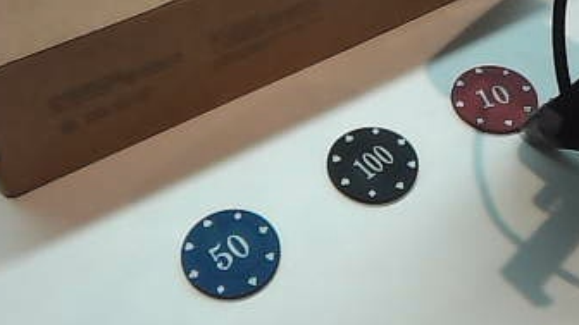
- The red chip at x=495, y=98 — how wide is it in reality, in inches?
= 1.5
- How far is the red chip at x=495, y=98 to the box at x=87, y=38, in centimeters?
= 17.7
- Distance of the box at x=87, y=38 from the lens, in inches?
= 11.1
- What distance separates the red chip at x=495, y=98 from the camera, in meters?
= 0.350
